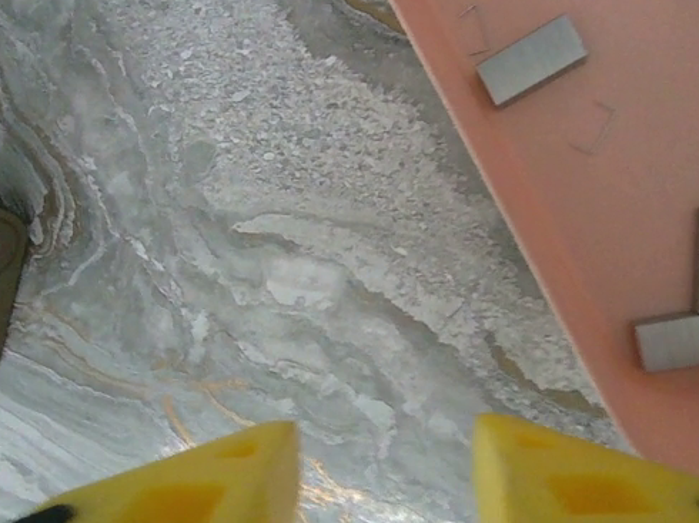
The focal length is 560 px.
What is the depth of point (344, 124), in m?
0.16
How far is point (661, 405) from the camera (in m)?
0.14
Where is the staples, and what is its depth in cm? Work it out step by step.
Location: (531, 59)
Edges: (485, 87), (578, 34)
Span in pixels = sqrt((578 - 485)**2 + (87 - 34)**2) = 107 px
Actual span ~ 2.6 cm
Depth = focal length * actual span / span in pixels = 560 * 2.6 / 107 = 13.6 cm
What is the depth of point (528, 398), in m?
0.15
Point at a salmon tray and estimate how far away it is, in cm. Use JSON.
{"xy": [664, 131], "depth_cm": 13.7}
